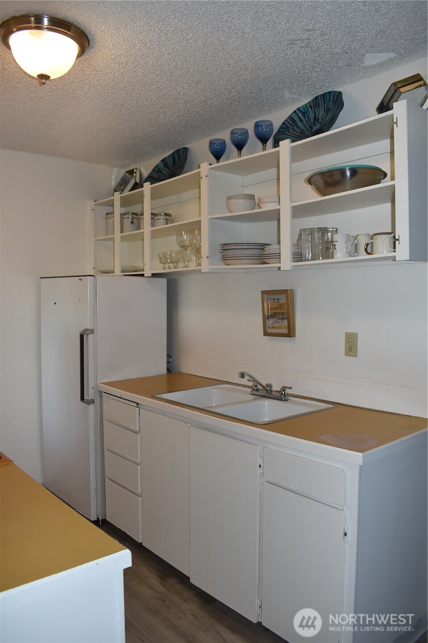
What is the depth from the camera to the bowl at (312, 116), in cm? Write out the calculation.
Edges: (275, 132), (343, 106)
True size across the line of sight ≈ 35.3 cm
Apparent size = √((343 - 275)² + (132 - 106)²) = 73 px
Focal length ≈ 480 px
Distance from the camera = focal length · true size / apparent size = 480 · 35.3 / 73 = 232.1 cm
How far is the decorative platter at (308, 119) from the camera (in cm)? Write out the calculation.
Edges: (274, 134), (343, 106)
True size across the line of sight ≈ 36.0 cm
Apparent size = √((343 - 274)² + (134 - 106)²) = 74 px
Distance from the camera = focal length · true size / apparent size = 480 · 36.0 / 74 = 233.5 cm
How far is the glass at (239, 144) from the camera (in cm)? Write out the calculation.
Edges: (239, 127), (239, 157)
True size across the line of sight ≈ 16.3 cm
Apparent size = 157 - 127 = 30 px
Distance from the camera = focal length · true size / apparent size = 480 · 16.3 / 30 = 260.8 cm
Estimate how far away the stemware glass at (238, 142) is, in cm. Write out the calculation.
Edges: (239, 127), (239, 157)
True size across the line of sight ≈ 16.3 cm
Apparent size = 157 - 127 = 30 px
Distance from the camera = focal length · true size / apparent size = 480 · 16.3 / 30 = 260.8 cm
